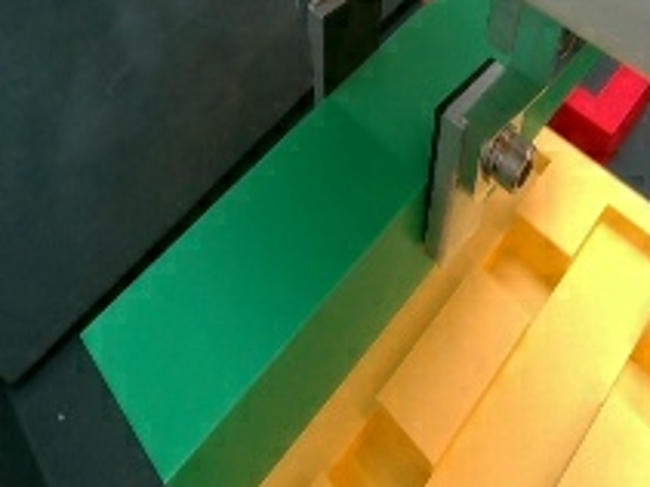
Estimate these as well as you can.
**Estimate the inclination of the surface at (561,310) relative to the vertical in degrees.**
87

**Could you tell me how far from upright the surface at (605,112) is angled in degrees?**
90

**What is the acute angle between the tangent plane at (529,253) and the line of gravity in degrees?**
8

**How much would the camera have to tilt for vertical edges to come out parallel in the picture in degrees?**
53

